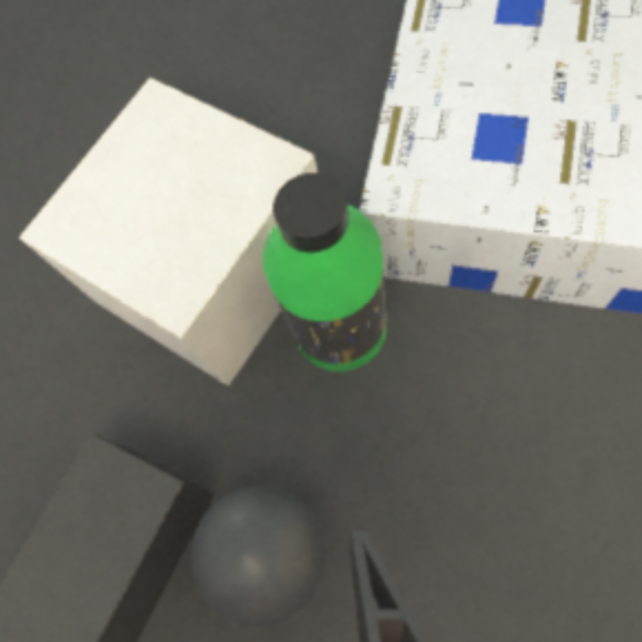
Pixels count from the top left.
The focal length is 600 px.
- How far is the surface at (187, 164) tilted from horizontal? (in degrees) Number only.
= 0
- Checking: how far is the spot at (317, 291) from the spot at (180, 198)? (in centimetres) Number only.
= 10.0
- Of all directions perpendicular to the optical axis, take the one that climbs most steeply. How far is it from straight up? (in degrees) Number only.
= 67
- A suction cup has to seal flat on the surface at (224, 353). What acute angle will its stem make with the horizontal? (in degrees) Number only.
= 0
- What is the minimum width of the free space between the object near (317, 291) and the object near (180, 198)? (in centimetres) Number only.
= 1.0
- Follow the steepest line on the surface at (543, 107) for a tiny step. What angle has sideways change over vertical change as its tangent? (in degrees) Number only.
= 90
